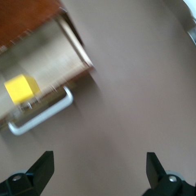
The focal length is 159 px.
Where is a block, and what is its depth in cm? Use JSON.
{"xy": [20, 87], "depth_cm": 33.6}
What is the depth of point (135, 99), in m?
0.529
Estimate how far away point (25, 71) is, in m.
0.408
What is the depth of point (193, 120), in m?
0.528
